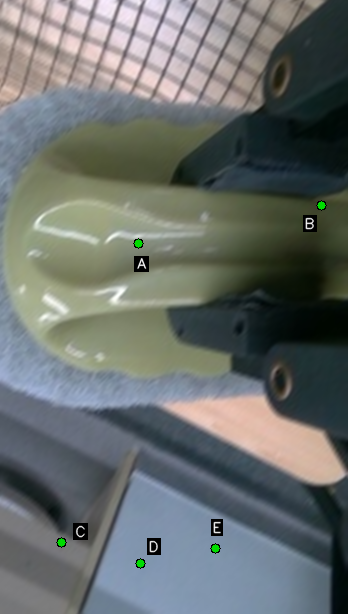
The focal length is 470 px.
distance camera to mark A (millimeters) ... 86
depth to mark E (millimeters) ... 1323
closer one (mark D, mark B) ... mark B
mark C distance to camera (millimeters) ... 1214
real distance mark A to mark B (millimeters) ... 36
